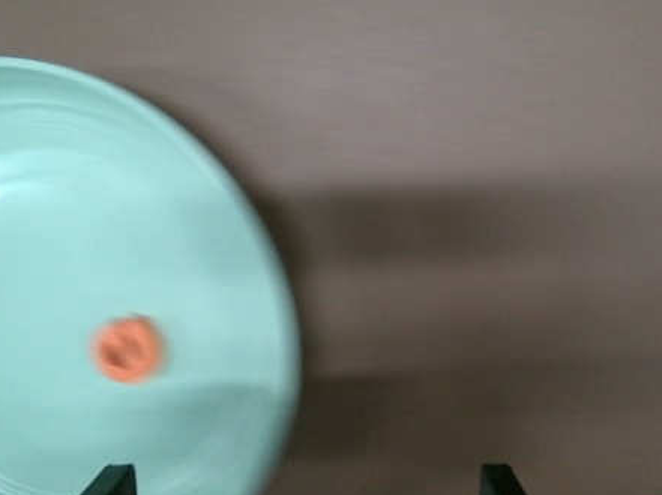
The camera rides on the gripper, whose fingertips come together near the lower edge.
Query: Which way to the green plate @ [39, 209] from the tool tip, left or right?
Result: Left
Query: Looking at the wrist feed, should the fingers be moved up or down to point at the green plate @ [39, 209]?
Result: Up
